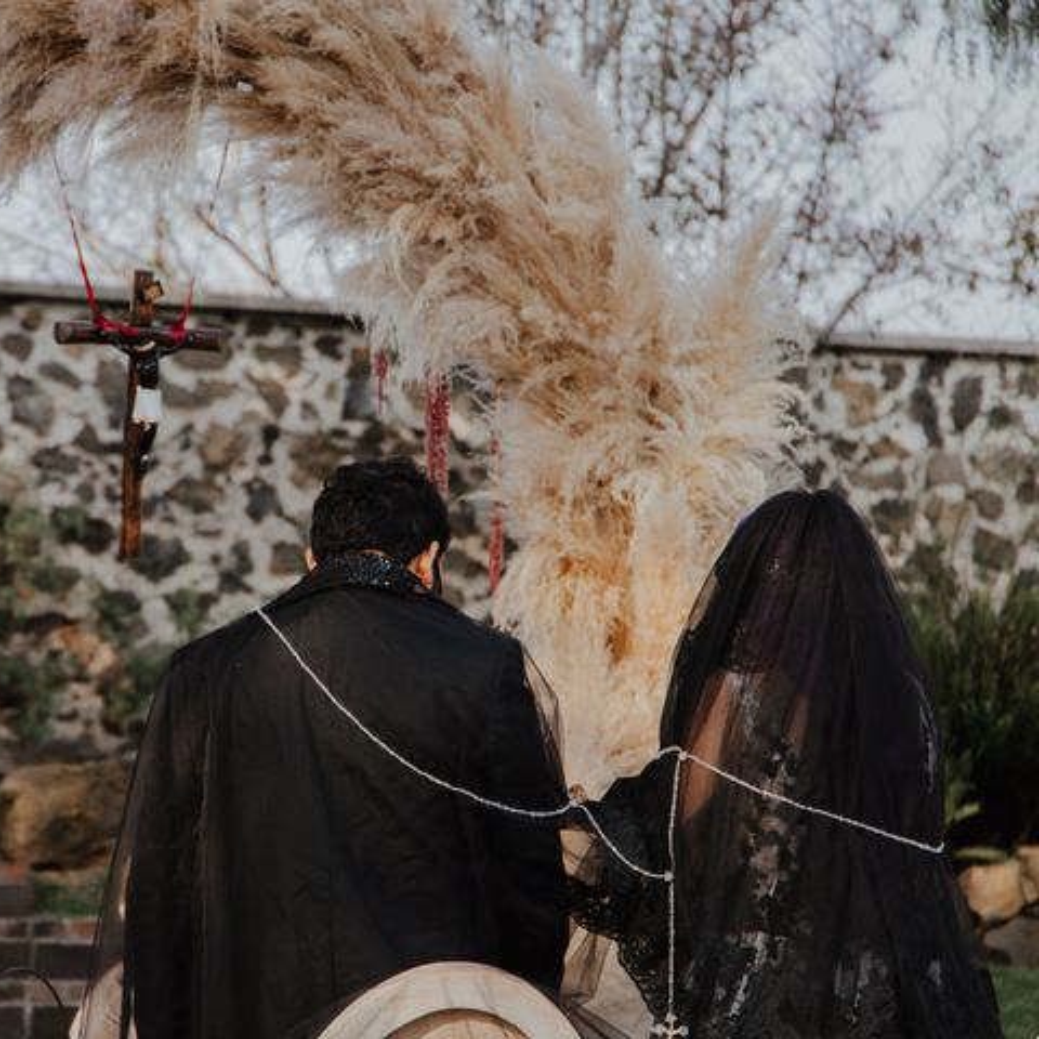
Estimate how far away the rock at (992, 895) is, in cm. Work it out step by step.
Edge pixels: (980, 864), (1002, 922)
Actual size ≈ 22.0 cm
Size in pixels = √((1002 - 980)² + (922 - 864)²) = 62 px
Focal length ≈ 2060 px
Distance = focal length · actual size / size in pixels = 2060 · 22.0 / 62 = 731.0 cm
